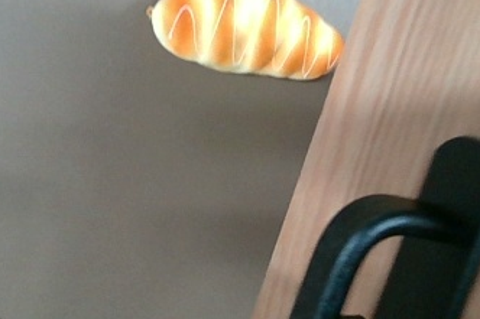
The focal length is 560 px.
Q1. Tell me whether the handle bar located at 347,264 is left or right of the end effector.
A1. Right, I think.

